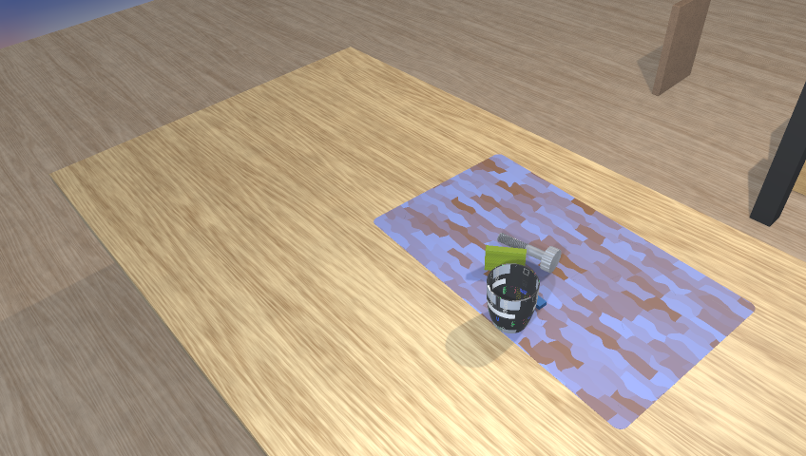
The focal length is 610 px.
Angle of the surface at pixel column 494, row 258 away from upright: 0 degrees
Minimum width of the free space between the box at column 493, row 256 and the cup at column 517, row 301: 0.074 m
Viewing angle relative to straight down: 49 degrees
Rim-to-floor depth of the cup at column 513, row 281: 0.088 m
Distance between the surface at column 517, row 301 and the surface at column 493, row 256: 0.175 m
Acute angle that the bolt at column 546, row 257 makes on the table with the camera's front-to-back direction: 49 degrees
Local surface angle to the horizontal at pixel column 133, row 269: 0 degrees
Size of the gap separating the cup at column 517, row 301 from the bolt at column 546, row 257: 0.090 m
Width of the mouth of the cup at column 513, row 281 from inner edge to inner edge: 0.082 m
